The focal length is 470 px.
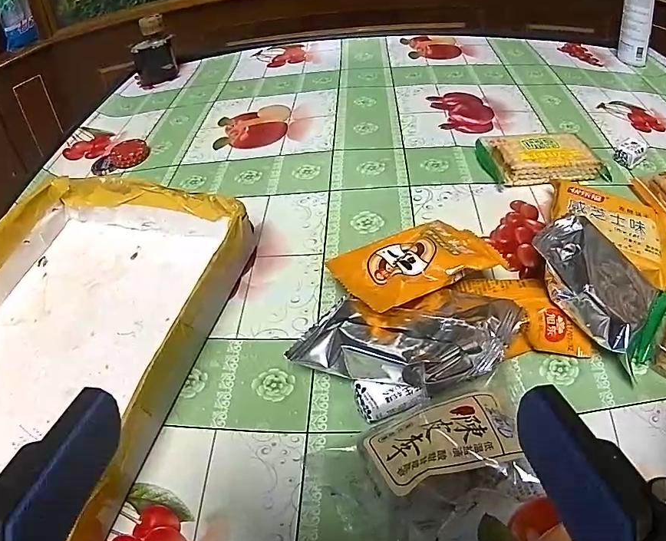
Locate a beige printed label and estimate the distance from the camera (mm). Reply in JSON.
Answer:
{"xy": [441, 445], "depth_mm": 169}

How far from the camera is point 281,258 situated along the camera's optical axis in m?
0.311

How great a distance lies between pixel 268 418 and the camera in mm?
230

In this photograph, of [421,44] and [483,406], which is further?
[421,44]

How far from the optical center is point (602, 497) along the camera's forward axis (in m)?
0.068

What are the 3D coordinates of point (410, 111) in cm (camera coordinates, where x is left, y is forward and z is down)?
(-7.6, 44.2, -15.5)

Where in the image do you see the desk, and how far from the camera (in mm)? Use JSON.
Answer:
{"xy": [341, 119], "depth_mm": 439}

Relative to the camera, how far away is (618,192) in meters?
0.329

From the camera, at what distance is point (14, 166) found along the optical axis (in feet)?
4.178

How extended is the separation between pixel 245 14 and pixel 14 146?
84.8cm

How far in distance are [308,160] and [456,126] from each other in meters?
0.144

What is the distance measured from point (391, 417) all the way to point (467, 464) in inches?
2.24

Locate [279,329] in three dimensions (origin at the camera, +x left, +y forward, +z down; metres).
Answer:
(0.030, 0.269, 0.034)

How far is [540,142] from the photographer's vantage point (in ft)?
1.146

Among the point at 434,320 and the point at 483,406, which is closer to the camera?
the point at 483,406

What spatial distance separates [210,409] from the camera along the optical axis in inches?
9.25

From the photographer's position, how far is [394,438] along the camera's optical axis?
0.598 feet

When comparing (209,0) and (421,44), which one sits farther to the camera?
(209,0)

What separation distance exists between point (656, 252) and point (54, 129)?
159.5cm
